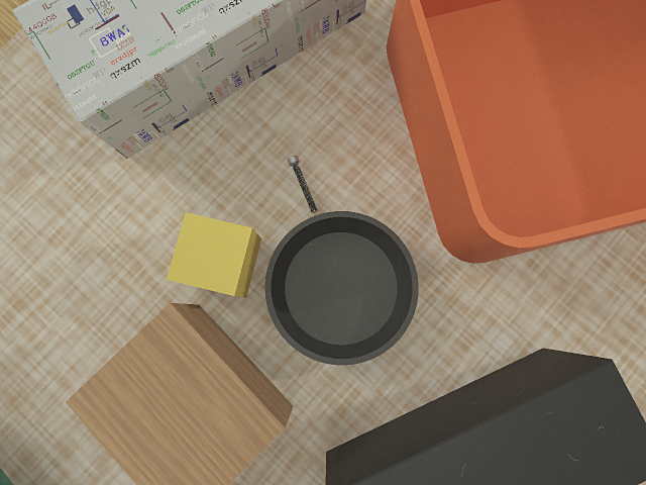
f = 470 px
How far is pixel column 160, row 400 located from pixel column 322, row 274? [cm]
10.0
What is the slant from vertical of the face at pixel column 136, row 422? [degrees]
90
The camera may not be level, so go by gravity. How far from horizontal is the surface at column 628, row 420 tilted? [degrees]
0
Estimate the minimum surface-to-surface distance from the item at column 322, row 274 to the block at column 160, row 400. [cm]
2.2
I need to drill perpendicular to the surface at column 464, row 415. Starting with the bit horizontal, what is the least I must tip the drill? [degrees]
0
